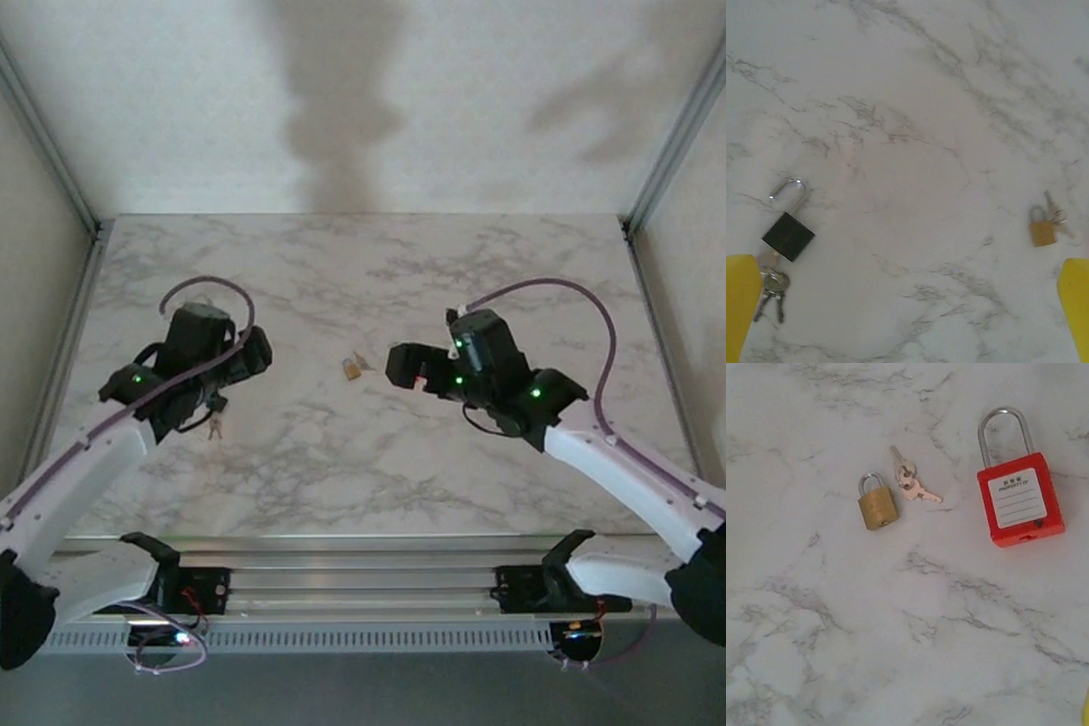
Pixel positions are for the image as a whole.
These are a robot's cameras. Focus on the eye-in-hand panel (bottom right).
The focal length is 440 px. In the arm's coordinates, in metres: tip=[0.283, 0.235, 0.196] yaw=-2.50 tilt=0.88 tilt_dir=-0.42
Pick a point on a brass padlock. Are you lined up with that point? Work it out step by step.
Brass padlock: pixel (879, 504)
Going straight down, the gripper lands at: (1034, 681)
Error right in the picture: about -0.088 m
Error up in the picture: about 0.117 m
Picture right, in the arm's axes = (cos(yaw), sin(yaw)) = (cos(-2.50), sin(-2.50)) = (-0.801, -0.598)
Picture up, in the arm's axes = (-sin(yaw), cos(yaw)) = (0.598, -0.801)
Move = error right * picture right + error up * picture up = -0.088 * (-0.801, -0.598) + 0.117 * (0.598, -0.801) = (0.140, -0.041) m
Target = tip + move = (0.283, 0.235) + (0.140, -0.041) = (0.423, 0.194) m
Distance to move = sqrt(0.140^2 + (-0.041)^2) = 0.146 m
Lined up (within 0.02 m)? 0.146 >= 0.02, so no
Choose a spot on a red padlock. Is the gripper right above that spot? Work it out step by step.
Red padlock: pixel (1019, 502)
Going straight down, the gripper lands at: (1034, 681)
Error right in the picture: about 0.007 m, after correcting for the viewing angle (in raw pixels, the point is left of the landing spot)
Error up in the picture: about 0.097 m
Picture right, in the arm's axes = (cos(yaw), sin(yaw)) = (cos(-2.50), sin(-2.50)) = (-0.801, -0.598)
Picture up, in the arm's axes = (-sin(yaw), cos(yaw)) = (0.598, -0.801)
Move = error right * picture right + error up * picture up = 0.007 * (-0.801, -0.598) + 0.097 * (0.598, -0.801) = (0.052, -0.082) m
Target = tip + move = (0.283, 0.235) + (0.052, -0.082) = (0.335, 0.153) m
Distance to move = sqrt(0.052^2 + (-0.082)^2) = 0.097 m
Lined up (within 0.02 m)? 0.097 >= 0.02, so no
